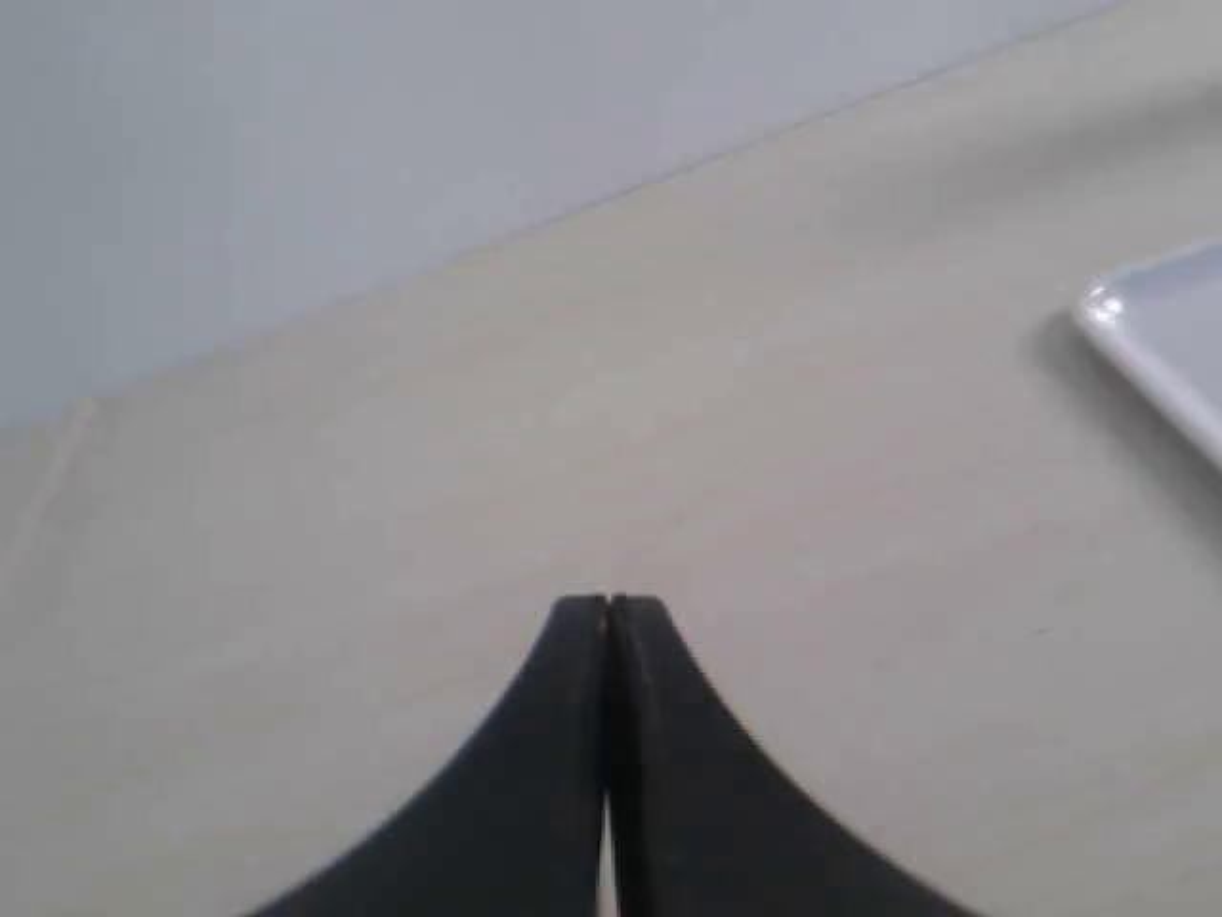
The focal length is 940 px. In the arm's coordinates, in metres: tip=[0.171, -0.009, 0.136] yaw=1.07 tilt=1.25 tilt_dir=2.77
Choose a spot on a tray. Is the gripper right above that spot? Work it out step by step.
Tray: pixel (1165, 335)
Going straight down, the gripper lands: below the image
Gap right in the image: about 0.158 m
Gap up in the image: about 0.222 m
Image right, in the arm's axes = (cos(yaw), sin(yaw)) = (cos(1.07), sin(1.07)) = (0.480, 0.877)
Image up, in the arm's axes = (-sin(yaw), cos(yaw)) = (-0.877, 0.480)
Move = gap right * image right + gap up * image up = 0.158 * (0.480, 0.877) + 0.222 * (-0.877, 0.480) = (-0.119, 0.245) m
Goal = tip + move = (0.171, -0.009) + (-0.119, 0.245) = (0.052, 0.236) m
Distance to move = sqrt((-0.119)^2 + 0.245^2) = 0.272 m
Lined up (within 0.02 m)? 0.272 >= 0.02, so no
